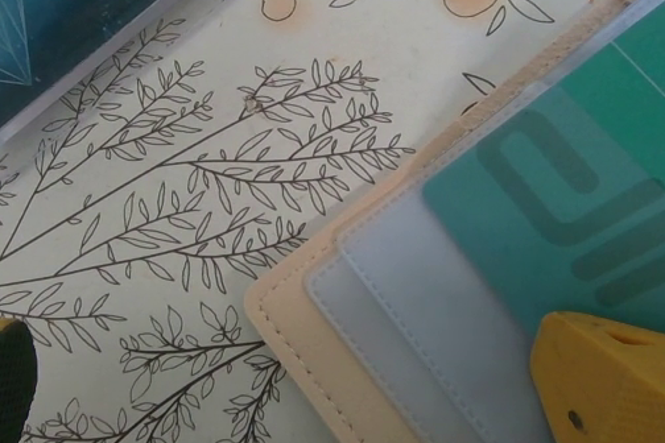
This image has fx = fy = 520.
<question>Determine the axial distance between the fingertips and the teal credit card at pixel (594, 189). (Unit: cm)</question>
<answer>1.1 centimetres.</answer>
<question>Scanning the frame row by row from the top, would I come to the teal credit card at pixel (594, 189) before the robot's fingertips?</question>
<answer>Yes.</answer>
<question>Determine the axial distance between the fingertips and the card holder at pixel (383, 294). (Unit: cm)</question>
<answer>1.2 centimetres.</answer>
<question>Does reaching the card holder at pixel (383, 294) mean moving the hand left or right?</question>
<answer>Right.</answer>
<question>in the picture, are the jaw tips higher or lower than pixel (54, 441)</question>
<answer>Higher.</answer>
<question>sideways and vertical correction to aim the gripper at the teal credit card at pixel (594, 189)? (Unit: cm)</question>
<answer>Right by 5.5 centimetres, up by 2.6 centimetres.</answer>
